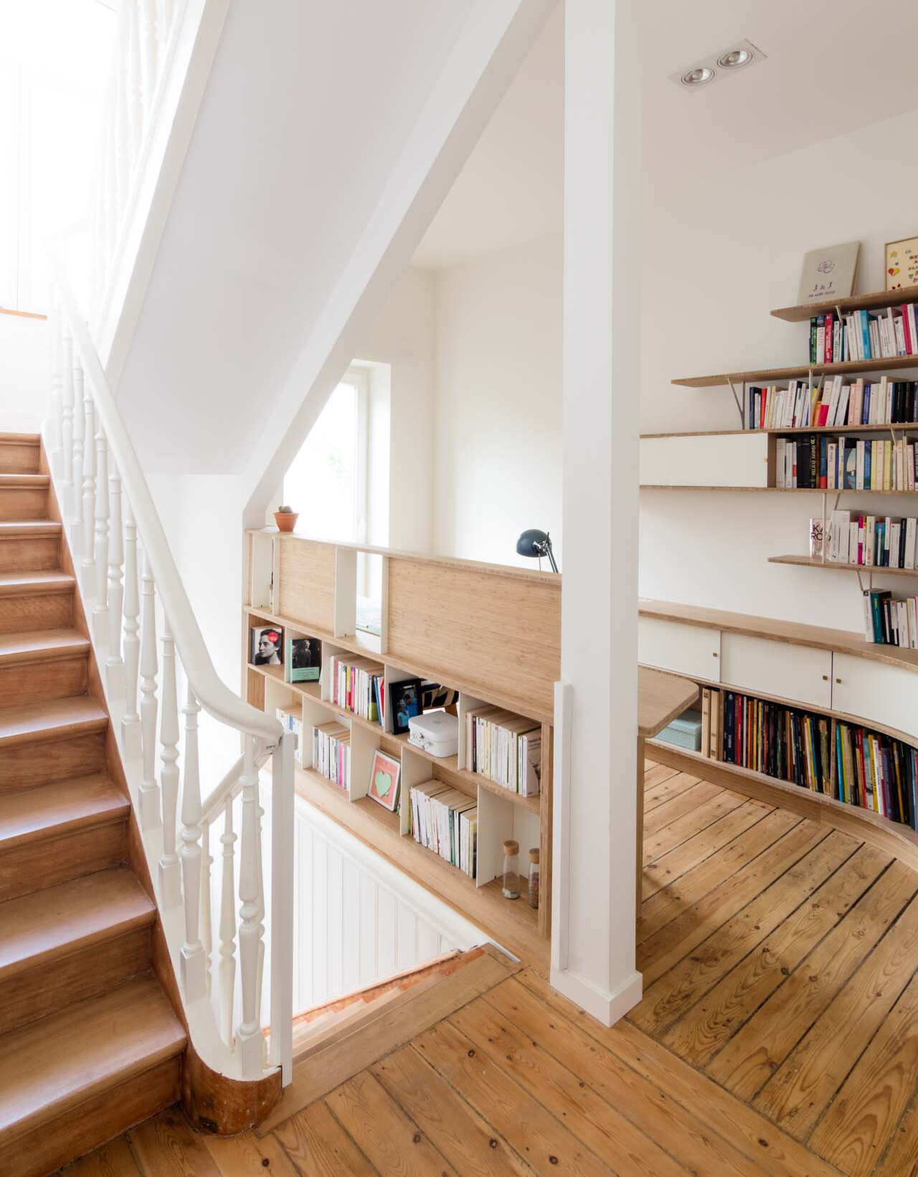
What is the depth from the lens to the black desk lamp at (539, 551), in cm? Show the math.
Edges: (515, 545), (557, 567)
Physical size parallel to the image plane ≈ 17.6 cm
Size in pixels = √((557 − 515)² + (567 − 545)²) = 47 px
Focal length ≈ 720 px
Depth = focal length × physical size / size in pixels = 720 × 17.6 / 47 = 269.6 cm
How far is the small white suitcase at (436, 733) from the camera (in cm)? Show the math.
Edges: (408, 733), (458, 733)
Physical size parallel to the image plane ≈ 18.4 cm
Size in pixels = 458 − 408 = 50 px
Depth = focal length × physical size / size in pixels = 720 × 18.4 / 50 = 265.0 cm
